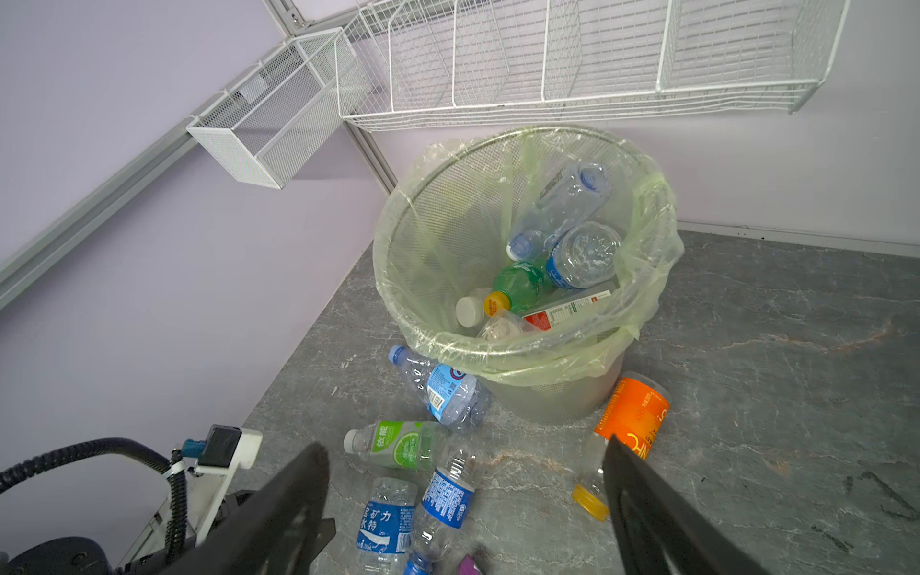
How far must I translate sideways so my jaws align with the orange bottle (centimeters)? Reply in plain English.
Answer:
Close to 20.9 centimetres to the right.
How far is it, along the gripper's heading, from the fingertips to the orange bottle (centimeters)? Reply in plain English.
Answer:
21.2 centimetres in the pointing direction.
